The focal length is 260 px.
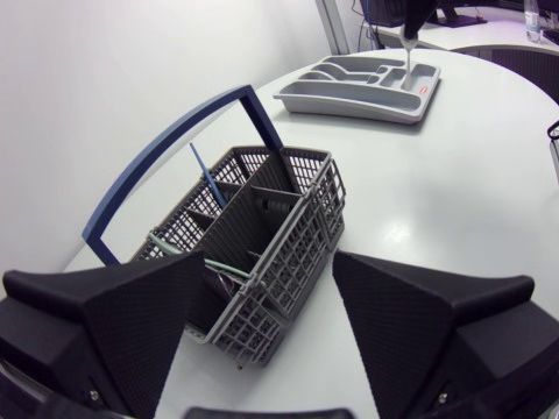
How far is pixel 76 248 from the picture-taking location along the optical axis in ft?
1.789

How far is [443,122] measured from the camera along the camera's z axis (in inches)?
16.42

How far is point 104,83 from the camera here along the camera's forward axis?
19.83 inches

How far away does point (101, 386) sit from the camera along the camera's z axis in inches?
1.51

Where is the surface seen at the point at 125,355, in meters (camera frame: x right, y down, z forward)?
(-0.038, 0.038, 0.051)

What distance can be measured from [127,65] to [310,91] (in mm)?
495

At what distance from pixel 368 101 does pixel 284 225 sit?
448mm

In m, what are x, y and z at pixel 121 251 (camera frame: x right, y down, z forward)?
(-0.322, 0.093, 0.469)

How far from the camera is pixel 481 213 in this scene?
0.274 metres

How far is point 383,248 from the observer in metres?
0.302

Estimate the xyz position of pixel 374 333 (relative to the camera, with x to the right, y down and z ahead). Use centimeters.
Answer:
(3.0, 4.0, 7.3)

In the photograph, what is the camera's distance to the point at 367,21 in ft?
3.663

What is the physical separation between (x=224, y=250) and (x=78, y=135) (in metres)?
0.534

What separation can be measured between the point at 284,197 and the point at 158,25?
681 mm

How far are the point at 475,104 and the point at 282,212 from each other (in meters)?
0.498

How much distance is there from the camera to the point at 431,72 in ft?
1.746

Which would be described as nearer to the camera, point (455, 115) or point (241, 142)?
point (455, 115)

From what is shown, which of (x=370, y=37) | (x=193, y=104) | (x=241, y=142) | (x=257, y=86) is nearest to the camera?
(x=241, y=142)

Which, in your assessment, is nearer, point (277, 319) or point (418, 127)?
point (277, 319)

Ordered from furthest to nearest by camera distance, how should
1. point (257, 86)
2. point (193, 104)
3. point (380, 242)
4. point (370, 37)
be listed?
1. point (370, 37)
2. point (257, 86)
3. point (193, 104)
4. point (380, 242)

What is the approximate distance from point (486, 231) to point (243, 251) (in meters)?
0.301

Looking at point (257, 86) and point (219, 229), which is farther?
point (257, 86)

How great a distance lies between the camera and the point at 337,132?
0.504 metres
